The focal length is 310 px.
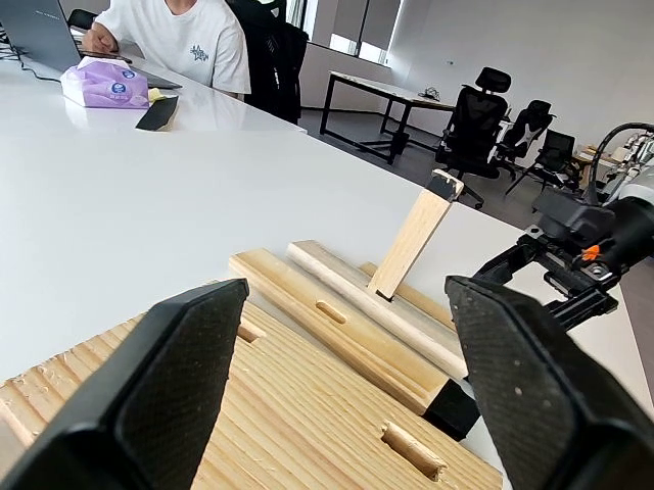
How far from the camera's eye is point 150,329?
0.063 m

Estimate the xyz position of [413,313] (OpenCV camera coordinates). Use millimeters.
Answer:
(72, 46, 292)

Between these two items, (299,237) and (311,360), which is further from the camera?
(299,237)

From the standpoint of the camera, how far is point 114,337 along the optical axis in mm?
183

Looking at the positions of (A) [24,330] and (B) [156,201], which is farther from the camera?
(B) [156,201]

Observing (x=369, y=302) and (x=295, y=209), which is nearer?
(x=369, y=302)

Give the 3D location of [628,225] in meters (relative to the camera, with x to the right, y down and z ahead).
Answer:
(0.211, -0.029, 0.223)

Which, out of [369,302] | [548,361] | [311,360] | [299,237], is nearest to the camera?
[548,361]

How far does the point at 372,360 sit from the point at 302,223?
0.239 m

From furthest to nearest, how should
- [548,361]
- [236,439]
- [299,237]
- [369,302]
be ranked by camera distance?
1. [299,237]
2. [369,302]
3. [236,439]
4. [548,361]

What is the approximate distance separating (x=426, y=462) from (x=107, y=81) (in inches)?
30.10

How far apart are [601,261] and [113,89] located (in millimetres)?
782

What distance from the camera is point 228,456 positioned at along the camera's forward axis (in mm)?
155

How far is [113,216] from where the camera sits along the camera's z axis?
33.3 cm

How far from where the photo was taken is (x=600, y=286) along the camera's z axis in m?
0.221

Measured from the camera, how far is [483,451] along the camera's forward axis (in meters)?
0.220

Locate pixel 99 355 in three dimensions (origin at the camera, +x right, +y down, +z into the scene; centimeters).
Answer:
(-13.1, 5.0, 17.1)

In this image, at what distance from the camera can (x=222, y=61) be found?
3.329 feet

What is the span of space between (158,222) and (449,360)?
13.06 inches

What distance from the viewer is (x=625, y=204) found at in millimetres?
233

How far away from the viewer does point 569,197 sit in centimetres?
21.1

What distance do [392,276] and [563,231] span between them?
13.0cm

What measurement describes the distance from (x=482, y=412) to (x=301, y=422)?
0.128m
